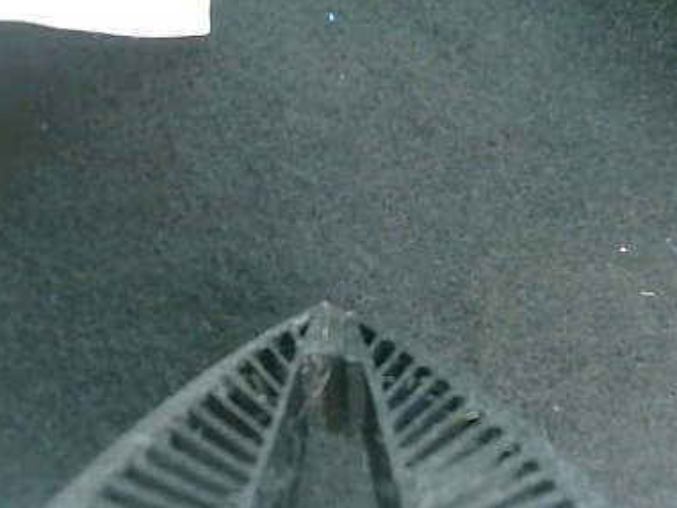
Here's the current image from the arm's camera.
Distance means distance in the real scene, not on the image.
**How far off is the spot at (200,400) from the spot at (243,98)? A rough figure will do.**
A string stretched from the spot at (243,98) to the spot at (200,400) would measure 3 inches.

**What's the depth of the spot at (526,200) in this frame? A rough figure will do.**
From the lens, the spot at (526,200) is about 7 inches away.

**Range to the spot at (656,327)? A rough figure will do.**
The camera is separated from the spot at (656,327) by 6 inches.

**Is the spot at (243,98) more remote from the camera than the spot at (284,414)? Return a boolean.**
true

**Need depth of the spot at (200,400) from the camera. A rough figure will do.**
Along the camera's viewing axis, the spot at (200,400) is 4 inches out.

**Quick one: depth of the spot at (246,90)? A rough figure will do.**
The spot at (246,90) has a depth from the camera of 7 inches.

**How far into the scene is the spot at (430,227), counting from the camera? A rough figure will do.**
The camera is separated from the spot at (430,227) by 7 inches.

